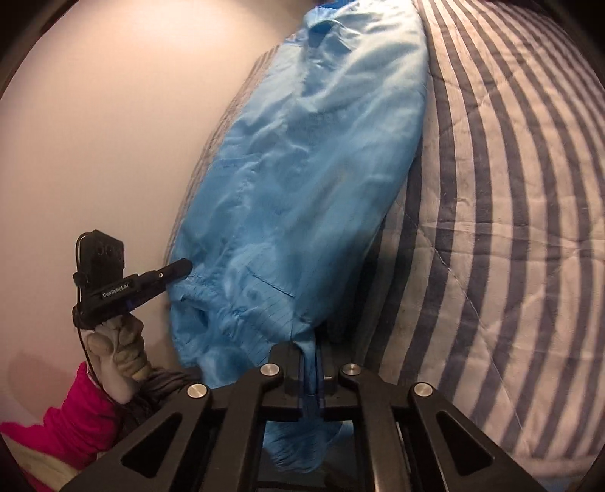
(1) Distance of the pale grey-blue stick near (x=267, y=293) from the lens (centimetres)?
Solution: This image doesn't seem to have a pale grey-blue stick in it.
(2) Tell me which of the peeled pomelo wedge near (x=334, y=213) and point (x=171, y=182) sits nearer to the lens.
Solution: The camera can't see the peeled pomelo wedge from here.
